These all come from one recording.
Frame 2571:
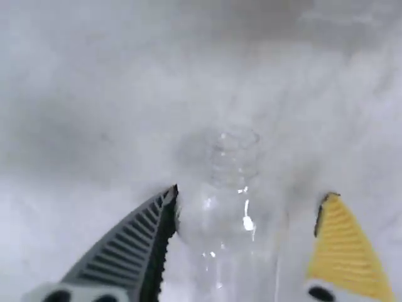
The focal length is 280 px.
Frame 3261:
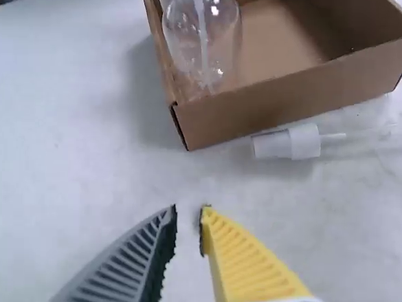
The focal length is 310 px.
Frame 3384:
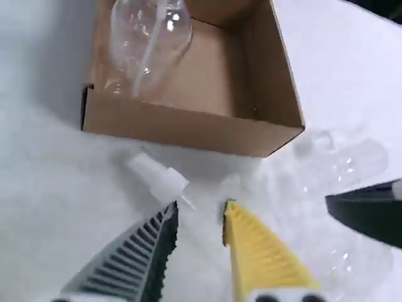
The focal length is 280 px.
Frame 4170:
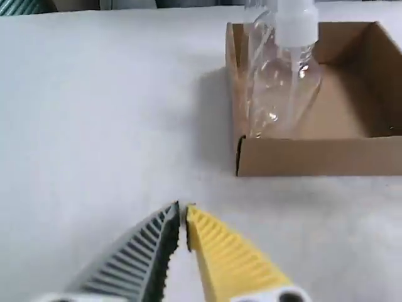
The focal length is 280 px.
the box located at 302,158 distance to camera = 22 centimeters
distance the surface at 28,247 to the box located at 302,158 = 21 centimeters
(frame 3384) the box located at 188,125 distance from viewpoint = 20 centimeters
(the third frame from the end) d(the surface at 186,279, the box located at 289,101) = 13 centimeters
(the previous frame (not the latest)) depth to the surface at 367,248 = 26 centimeters
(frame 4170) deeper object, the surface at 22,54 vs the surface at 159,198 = The surface at 22,54
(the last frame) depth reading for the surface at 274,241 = 20 centimeters
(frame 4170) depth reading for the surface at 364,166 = 23 centimeters
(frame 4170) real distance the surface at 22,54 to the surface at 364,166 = 41 centimeters
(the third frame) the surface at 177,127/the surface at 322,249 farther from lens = The surface at 322,249
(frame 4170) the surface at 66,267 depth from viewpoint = 20 centimeters
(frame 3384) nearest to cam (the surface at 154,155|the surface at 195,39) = The surface at 154,155
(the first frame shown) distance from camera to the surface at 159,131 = 11 centimeters
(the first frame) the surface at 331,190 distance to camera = 13 centimeters
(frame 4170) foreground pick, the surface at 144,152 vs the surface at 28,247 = The surface at 28,247
